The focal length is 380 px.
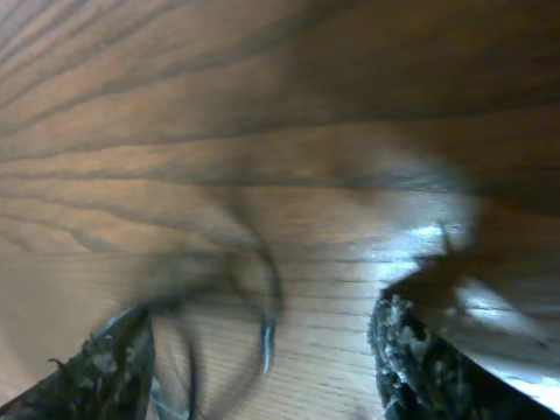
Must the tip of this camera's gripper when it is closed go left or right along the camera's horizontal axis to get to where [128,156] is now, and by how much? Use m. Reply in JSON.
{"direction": "left", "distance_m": 0.047}

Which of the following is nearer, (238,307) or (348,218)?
(348,218)

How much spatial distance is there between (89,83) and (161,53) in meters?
0.040

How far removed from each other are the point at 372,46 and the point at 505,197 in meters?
0.038

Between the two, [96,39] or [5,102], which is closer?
[96,39]

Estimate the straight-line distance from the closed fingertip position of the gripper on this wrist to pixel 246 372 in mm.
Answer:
55

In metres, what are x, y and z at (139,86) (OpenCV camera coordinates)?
(-0.043, -0.038, 0.113)

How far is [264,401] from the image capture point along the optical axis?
5.66 inches

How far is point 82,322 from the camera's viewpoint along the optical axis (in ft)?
0.718

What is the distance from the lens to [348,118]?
82 mm

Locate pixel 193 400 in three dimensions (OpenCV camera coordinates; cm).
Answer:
(-4.1, 9.1, 17.7)

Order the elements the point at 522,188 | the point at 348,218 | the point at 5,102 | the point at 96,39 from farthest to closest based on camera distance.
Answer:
the point at 5,102, the point at 96,39, the point at 348,218, the point at 522,188

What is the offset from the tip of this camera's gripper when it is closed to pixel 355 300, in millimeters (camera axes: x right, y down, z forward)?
(26, -11, 6)

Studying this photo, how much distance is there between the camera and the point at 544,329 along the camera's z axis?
78 mm

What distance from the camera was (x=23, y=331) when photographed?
0.308m

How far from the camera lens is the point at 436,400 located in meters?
0.064

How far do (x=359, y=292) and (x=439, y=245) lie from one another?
0.082ft

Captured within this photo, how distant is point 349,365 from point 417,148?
0.067m

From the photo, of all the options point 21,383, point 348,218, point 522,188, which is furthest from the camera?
point 21,383

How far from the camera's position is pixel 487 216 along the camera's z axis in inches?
2.95

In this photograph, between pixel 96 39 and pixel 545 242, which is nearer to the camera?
pixel 545 242

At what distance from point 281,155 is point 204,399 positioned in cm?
13.0

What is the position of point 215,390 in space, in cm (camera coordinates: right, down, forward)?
(-2.8, 7.8, 16.1)

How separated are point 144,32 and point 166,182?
46mm

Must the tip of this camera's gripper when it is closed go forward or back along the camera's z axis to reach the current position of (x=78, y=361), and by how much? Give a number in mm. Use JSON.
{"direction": "back", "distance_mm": 30}

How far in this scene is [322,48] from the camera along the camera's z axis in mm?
79

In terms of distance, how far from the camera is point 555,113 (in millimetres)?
63
